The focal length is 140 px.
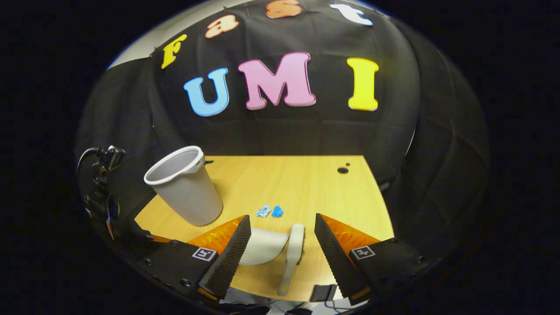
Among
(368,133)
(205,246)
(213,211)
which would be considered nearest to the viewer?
(205,246)

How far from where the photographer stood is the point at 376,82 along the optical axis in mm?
354

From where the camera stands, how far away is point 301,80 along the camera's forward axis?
0.44 m

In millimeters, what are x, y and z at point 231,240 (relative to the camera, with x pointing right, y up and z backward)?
(-31, -56, -87)

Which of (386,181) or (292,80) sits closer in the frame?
(292,80)

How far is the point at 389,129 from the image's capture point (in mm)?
469

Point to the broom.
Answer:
(294, 249)

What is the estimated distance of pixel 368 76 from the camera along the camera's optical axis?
348mm

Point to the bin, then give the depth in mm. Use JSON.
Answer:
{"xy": [186, 188], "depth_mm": 281}

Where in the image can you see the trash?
(277, 211)

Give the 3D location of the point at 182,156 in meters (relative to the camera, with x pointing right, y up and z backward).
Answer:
(-0.294, 0.053, -0.382)

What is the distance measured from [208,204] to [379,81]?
77.6 centimetres

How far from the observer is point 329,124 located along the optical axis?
548 mm

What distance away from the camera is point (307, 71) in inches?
16.33

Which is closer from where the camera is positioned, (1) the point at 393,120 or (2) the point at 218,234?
(2) the point at 218,234

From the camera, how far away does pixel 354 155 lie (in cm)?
61.5

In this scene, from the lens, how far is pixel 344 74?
38.2 centimetres

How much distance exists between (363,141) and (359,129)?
69 millimetres

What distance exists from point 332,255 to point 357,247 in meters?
0.02

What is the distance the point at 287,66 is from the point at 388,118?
48.0 centimetres
